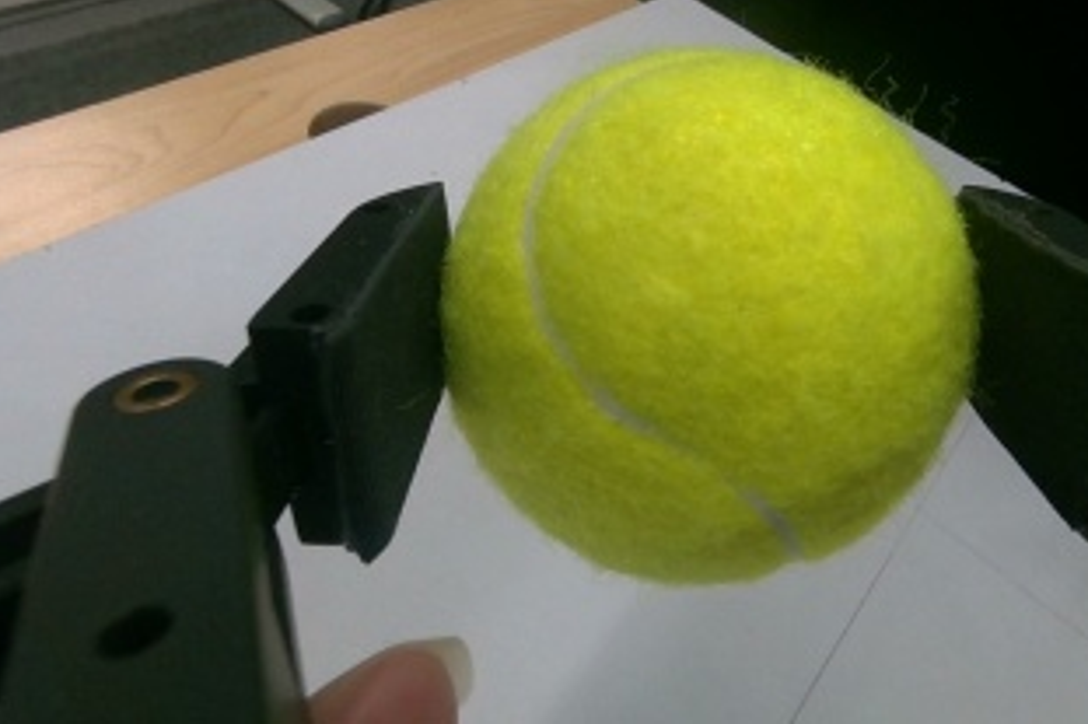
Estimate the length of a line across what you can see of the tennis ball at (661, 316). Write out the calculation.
Actual size ≈ 6.9 cm
Opposite edges: (442, 316), (974, 316)
Size in the image = 974 - 442 = 532 px
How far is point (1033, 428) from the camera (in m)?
0.09
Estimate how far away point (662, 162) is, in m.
0.09
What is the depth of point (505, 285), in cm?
9.2
